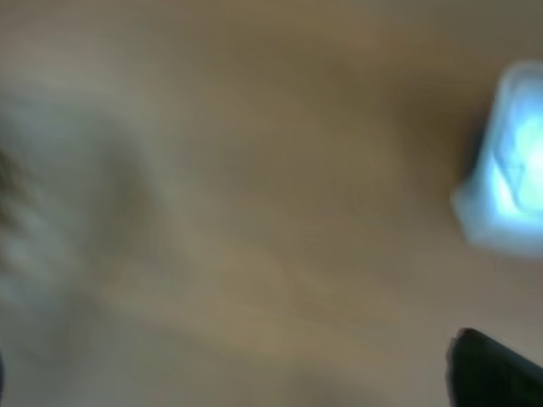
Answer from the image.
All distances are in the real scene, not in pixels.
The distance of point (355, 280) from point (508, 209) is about 6 in.
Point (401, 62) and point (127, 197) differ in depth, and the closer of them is point (127, 197).
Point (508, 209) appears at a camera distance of 17 in.
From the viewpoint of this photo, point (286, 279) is 17 in away.
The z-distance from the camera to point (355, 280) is 18 in.
